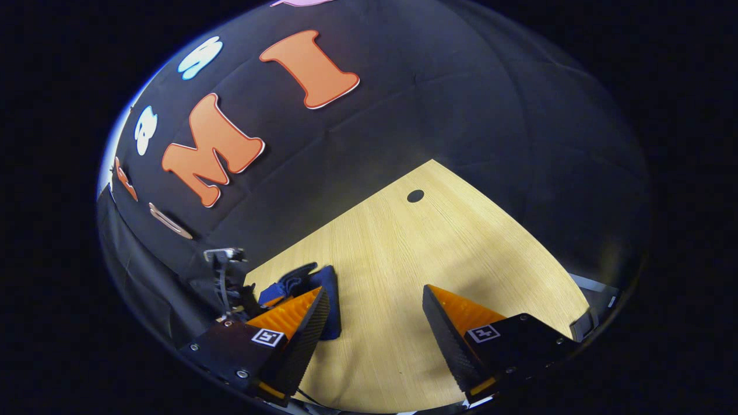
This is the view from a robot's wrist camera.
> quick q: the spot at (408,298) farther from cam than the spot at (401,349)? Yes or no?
Yes
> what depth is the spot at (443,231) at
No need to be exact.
Close to 39cm.
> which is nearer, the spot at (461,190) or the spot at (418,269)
The nearer one is the spot at (418,269).
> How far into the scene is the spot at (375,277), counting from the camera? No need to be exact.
About 40cm.
